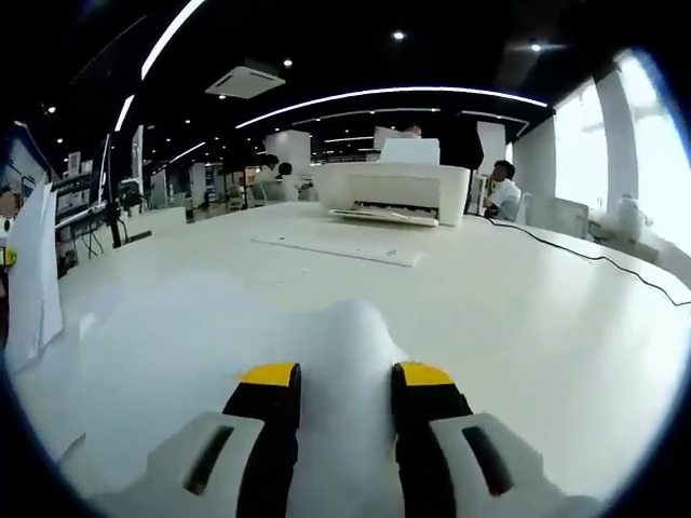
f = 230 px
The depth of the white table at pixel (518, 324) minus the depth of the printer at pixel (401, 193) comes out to -42.5 cm.
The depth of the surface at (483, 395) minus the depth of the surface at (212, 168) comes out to -435.6 cm.
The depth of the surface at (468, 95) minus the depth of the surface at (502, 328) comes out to 291.9 cm.
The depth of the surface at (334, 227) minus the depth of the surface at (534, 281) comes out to 30.5 cm.
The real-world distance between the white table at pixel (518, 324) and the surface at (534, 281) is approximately 13.2 cm.
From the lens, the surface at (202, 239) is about 46.5 cm away.
